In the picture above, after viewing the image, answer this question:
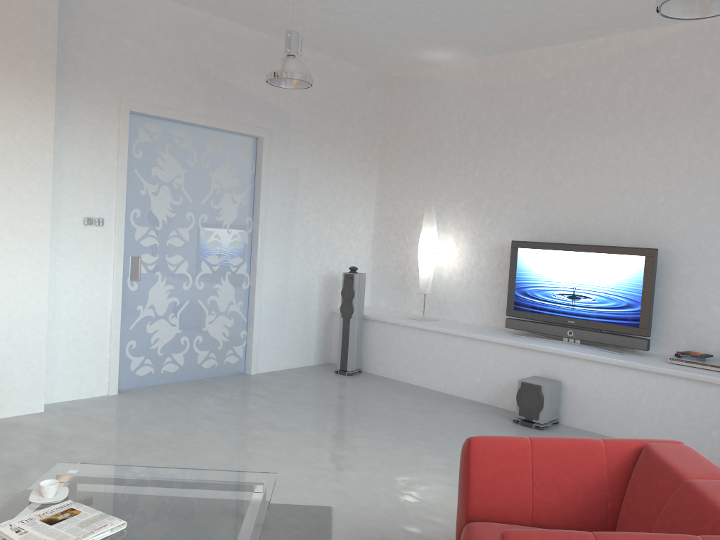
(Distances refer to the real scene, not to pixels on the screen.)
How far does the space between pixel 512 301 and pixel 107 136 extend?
158 inches

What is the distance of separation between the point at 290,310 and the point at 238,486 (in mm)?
3941

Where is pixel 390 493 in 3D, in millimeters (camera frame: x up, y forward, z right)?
(-1332, 3720, 182)

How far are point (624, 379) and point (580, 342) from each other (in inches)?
33.9

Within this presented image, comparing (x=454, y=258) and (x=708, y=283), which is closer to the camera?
(x=708, y=283)

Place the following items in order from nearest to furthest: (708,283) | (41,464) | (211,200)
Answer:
(41,464)
(708,283)
(211,200)

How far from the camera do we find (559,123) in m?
6.08

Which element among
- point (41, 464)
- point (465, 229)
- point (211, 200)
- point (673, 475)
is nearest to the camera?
point (673, 475)

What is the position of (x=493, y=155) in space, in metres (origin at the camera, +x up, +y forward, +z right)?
(1.21, 6.58, 1.41)

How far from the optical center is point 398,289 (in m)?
7.47

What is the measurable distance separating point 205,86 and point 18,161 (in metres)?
1.91

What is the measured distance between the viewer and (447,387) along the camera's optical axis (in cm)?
625

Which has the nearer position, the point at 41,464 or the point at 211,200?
the point at 41,464

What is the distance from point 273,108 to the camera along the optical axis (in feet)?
21.3

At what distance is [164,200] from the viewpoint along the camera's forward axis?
18.9 feet

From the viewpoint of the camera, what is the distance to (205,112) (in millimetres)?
5903

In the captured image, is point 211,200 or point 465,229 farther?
point 465,229

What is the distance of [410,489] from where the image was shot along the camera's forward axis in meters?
3.79

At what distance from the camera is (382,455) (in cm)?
436

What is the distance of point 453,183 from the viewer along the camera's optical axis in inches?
273

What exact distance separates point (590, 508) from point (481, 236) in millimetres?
4356

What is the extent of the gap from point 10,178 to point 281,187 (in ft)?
8.90

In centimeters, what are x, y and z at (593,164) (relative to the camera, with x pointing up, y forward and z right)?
(99, 584, 219)
